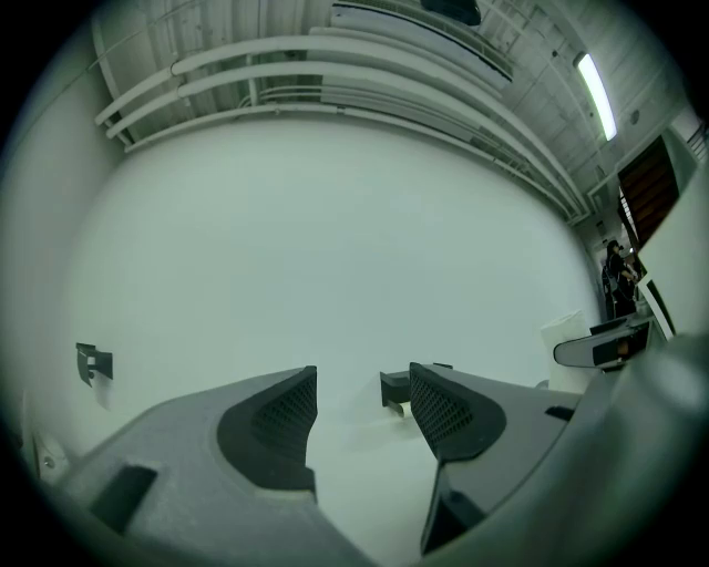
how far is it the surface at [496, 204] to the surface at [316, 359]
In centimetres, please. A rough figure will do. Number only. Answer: 148
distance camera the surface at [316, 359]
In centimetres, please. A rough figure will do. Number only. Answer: 43
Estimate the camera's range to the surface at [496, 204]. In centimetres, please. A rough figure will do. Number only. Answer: 95
